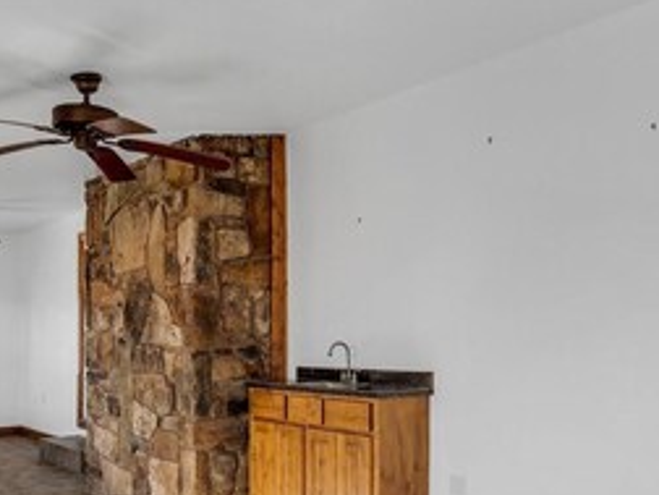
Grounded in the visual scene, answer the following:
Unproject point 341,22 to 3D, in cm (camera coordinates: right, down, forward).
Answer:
(5, -98, 367)

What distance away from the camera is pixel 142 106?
4.73 meters

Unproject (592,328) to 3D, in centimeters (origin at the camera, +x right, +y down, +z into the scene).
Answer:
(124, 40, 371)

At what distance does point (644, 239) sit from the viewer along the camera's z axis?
356cm

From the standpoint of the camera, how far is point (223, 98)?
4673 millimetres

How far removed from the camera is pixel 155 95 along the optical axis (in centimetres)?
452

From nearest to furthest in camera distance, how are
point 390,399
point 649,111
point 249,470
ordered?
point 649,111, point 390,399, point 249,470

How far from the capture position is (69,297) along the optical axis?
8.98 meters

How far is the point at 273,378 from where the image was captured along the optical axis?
18.1 ft

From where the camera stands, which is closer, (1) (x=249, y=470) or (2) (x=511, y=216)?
(2) (x=511, y=216)

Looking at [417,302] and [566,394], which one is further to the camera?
[417,302]

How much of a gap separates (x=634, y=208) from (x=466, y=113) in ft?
3.82

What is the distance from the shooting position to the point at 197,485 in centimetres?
506

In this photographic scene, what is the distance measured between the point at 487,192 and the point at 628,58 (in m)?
0.95

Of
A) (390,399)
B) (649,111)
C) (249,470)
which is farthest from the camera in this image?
(249,470)

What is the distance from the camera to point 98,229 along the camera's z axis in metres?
6.43

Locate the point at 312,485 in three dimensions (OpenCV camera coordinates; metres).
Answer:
(-0.10, 1.43, 4.54)

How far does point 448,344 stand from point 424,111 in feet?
4.44

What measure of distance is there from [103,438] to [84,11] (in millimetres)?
3879

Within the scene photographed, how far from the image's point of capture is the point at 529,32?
3921 mm

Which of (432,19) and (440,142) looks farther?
(440,142)

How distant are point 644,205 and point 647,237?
5.6 inches

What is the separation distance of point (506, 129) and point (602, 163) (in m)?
0.62
